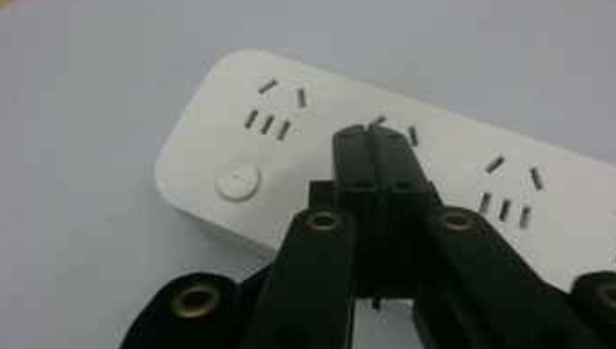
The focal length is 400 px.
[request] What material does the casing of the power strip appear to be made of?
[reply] White plastic
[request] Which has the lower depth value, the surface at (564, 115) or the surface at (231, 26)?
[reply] the surface at (564, 115)
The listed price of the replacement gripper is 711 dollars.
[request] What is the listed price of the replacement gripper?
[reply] 711 dollars
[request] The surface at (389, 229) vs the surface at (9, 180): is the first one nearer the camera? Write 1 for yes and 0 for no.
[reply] 1
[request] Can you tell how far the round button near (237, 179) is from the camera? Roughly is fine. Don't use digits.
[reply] one hundred thirty-two millimetres
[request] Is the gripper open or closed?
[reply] Closed
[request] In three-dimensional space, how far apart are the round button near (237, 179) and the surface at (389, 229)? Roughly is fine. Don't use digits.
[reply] sixty-five millimetres
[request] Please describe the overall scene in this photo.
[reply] A white power strip with several groups of slots and a round button lies on a plain, light grey surface. A black gripper with brass-coloured rings at its joints extends over the power strip from the lower edge of the view.
